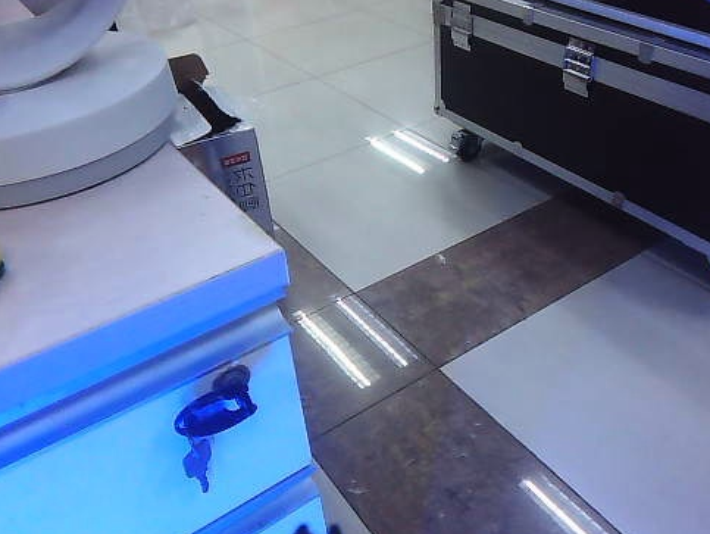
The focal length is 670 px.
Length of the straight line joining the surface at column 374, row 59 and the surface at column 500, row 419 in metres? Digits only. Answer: 1.94
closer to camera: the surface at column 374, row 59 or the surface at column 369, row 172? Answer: surface at column 369, row 172
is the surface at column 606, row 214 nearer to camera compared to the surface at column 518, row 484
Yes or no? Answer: No.
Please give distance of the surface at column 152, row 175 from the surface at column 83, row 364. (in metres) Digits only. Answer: 0.16
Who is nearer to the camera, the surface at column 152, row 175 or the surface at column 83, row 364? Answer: surface at column 83, row 364
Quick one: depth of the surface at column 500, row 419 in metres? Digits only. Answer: 1.23
